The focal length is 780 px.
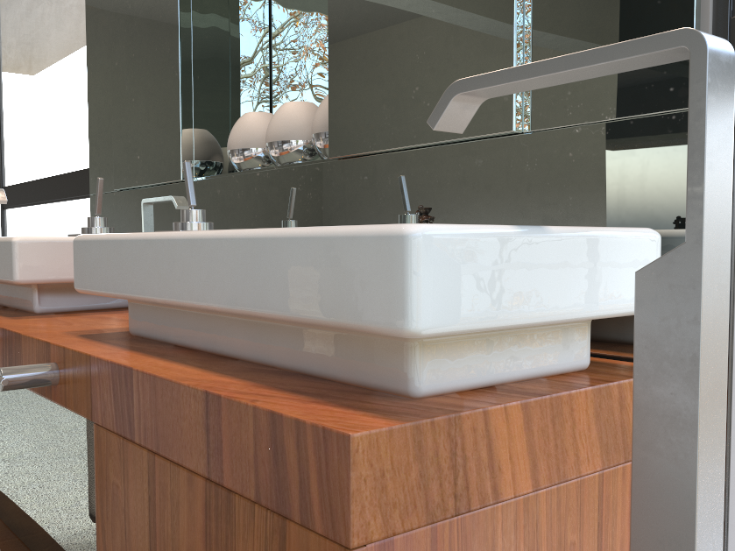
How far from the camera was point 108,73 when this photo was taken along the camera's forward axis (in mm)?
2076

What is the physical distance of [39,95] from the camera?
460 cm

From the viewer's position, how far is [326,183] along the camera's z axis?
4.38 feet

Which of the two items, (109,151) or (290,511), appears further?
(109,151)

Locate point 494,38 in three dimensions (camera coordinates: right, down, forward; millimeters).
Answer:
(164, -307, 1014)

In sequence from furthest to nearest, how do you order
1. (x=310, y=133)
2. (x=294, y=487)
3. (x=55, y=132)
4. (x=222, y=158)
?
(x=55, y=132)
(x=222, y=158)
(x=310, y=133)
(x=294, y=487)

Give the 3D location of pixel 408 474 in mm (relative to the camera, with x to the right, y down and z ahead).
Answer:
(31, 149, 579)

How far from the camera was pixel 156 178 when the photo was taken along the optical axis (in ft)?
5.97

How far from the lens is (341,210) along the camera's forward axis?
131 cm

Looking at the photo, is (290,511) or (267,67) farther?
(267,67)

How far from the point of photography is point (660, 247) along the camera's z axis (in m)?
0.80

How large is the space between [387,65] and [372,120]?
85 mm

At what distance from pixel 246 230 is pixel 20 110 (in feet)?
15.2

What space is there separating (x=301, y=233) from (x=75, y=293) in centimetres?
101

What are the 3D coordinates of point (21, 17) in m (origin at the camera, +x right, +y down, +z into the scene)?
(-3.40, -2.54, 7.62)

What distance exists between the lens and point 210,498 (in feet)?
2.32

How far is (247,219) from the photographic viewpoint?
1541 millimetres

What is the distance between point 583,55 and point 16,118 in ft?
16.3

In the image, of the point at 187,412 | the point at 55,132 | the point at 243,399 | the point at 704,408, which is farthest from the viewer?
the point at 55,132

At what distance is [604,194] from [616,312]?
213mm

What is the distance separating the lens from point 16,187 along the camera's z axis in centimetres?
306

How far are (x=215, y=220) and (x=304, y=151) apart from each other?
27cm

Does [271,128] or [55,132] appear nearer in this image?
[271,128]
